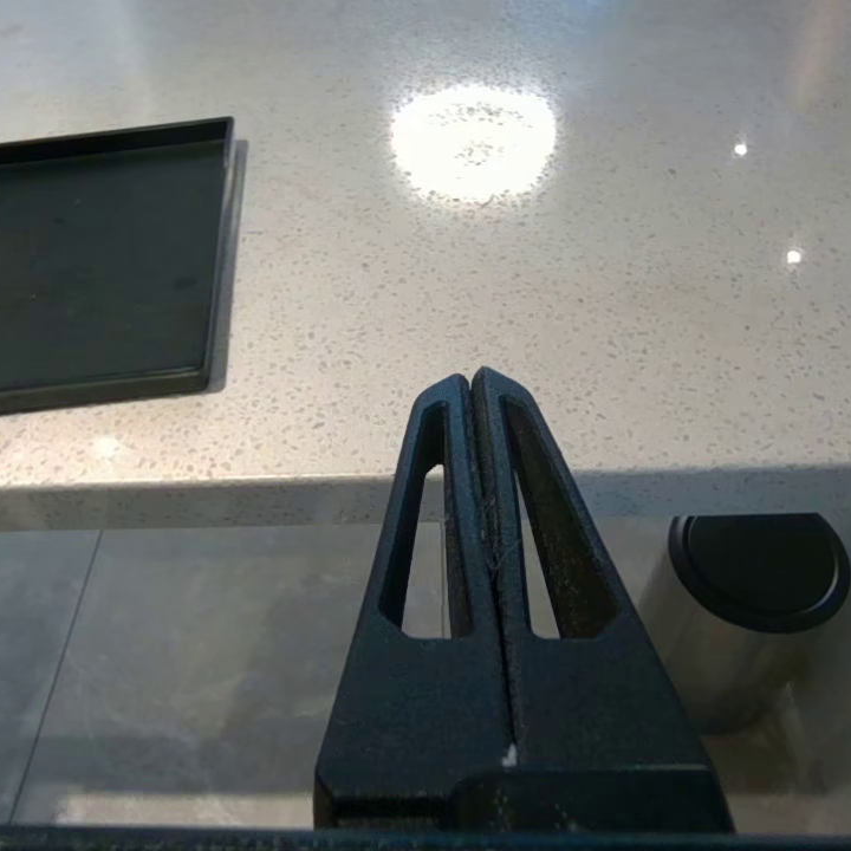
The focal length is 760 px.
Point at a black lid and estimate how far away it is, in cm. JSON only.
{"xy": [762, 563], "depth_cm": 80.3}
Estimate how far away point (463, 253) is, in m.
0.41
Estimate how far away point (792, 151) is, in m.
0.45
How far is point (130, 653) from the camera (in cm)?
107.9
